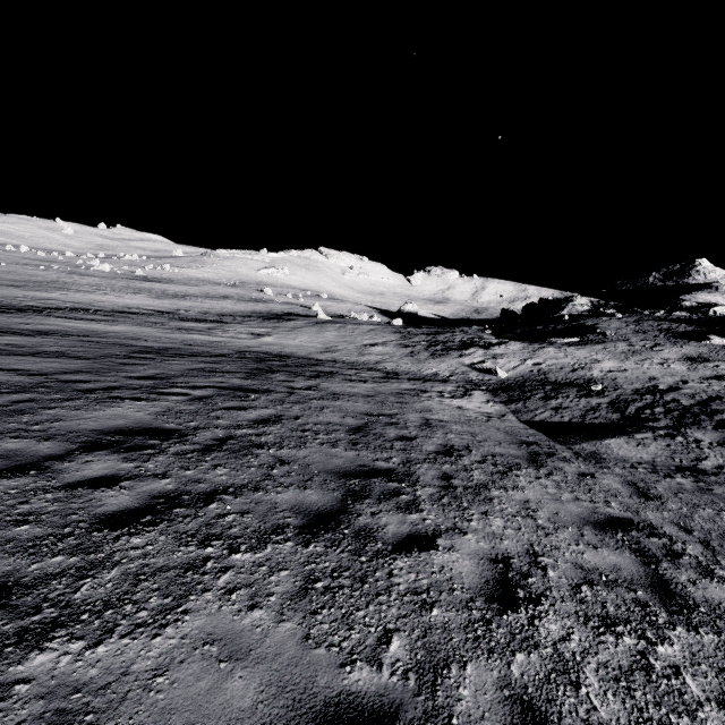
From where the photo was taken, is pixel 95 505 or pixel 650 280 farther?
pixel 650 280

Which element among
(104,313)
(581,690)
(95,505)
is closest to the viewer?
(581,690)

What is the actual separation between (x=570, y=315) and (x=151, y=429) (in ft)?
172

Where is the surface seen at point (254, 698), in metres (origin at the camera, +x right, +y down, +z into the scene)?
(-0.71, 2.19, 2.37)

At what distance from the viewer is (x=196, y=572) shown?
11.0 feet

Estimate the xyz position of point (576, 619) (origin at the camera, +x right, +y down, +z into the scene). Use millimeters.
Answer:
(2090, 2512, 3549)

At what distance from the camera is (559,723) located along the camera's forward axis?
2508 mm

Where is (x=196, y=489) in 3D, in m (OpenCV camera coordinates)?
(-2.21, 1.70, 4.83)

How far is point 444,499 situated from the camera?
222 inches

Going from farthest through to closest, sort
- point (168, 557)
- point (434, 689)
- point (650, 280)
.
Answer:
1. point (650, 280)
2. point (168, 557)
3. point (434, 689)

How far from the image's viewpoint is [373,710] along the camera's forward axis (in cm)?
240

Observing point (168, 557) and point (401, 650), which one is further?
point (168, 557)

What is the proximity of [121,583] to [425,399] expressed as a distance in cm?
1164

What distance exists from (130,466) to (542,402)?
16001mm

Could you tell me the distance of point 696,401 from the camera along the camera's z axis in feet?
53.6

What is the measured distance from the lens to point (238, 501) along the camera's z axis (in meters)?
4.70

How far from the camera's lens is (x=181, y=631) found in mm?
2750

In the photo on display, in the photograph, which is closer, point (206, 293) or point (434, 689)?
point (434, 689)

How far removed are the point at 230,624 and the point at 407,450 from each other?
5191 mm

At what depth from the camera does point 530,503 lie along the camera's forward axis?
604 cm

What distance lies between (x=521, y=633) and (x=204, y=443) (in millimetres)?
5401

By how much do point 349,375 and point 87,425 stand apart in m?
10.7

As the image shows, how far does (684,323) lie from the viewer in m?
38.0
